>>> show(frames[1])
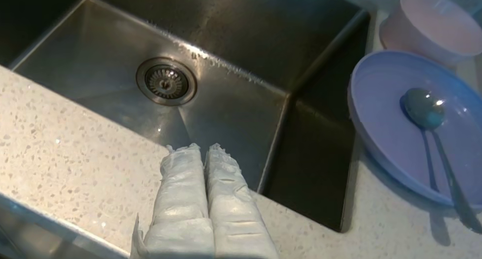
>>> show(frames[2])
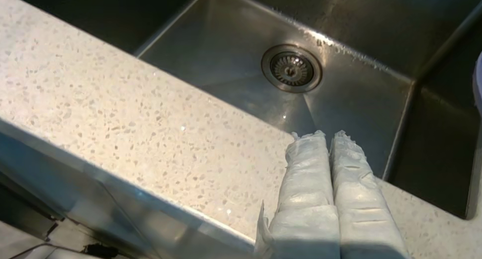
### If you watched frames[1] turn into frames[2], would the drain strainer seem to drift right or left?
Right.

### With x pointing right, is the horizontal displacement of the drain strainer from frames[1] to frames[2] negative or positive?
Positive.

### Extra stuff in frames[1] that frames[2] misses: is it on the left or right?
Right.

